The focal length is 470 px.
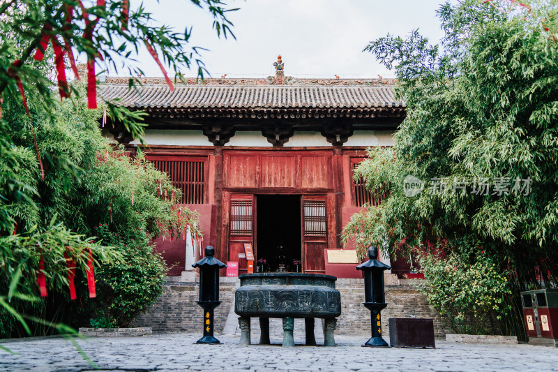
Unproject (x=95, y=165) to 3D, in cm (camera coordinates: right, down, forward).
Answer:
(-293, -33, 752)

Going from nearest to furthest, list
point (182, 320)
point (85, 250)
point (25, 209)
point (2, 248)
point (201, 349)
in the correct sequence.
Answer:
point (2, 248) → point (85, 250) → point (201, 349) → point (25, 209) → point (182, 320)

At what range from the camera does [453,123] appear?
7824mm

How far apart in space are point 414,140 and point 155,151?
21.7ft

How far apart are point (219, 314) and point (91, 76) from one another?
6.92 m

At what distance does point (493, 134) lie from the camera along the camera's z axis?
694 centimetres

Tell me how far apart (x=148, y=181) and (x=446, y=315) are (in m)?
6.21

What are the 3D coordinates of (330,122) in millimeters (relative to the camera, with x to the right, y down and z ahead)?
(1287, -1572, 11711)

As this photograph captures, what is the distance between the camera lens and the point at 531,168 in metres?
6.60

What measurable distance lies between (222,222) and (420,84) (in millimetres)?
5643

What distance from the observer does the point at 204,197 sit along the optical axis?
459 inches

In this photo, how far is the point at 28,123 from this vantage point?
646cm

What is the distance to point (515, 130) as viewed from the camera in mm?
6789

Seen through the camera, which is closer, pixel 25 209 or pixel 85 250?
pixel 85 250

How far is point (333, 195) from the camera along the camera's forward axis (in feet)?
38.3

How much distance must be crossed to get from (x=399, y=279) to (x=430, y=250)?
2287 millimetres

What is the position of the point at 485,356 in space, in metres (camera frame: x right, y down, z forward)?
(2.04, 1.69, 4.67)

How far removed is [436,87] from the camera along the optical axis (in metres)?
8.13

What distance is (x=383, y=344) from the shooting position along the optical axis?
5801mm

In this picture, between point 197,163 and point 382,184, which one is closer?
point 382,184

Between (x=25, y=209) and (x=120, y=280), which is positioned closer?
(x=25, y=209)

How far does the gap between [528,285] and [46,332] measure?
7902mm

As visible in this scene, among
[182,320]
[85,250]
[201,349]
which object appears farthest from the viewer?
[182,320]
